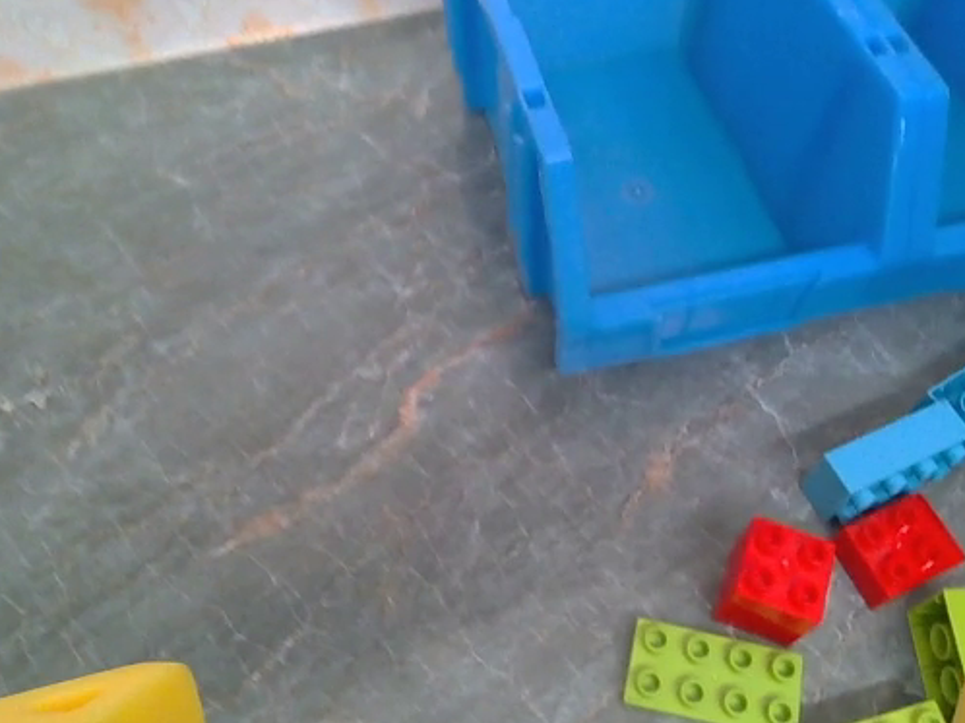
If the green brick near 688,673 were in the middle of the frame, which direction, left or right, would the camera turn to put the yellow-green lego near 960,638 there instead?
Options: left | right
right

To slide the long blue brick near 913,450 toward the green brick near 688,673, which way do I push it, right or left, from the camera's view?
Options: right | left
left

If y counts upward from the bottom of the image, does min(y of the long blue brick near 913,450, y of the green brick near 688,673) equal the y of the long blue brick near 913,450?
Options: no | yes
no

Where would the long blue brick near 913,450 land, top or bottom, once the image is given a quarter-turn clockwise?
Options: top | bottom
bottom

